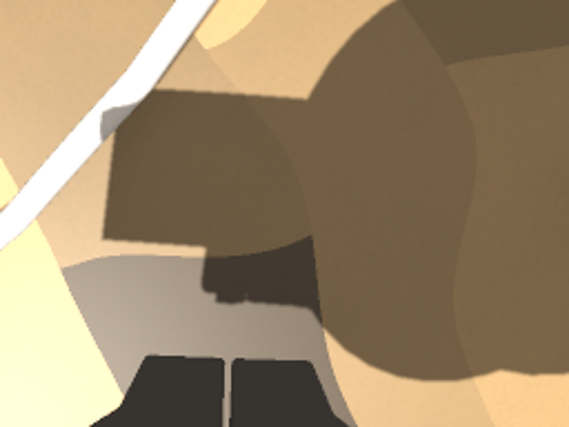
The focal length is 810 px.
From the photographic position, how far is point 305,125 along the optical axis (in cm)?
12.6

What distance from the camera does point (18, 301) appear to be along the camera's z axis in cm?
13.1

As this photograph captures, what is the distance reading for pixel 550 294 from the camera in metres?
0.131

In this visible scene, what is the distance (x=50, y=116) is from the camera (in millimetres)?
126
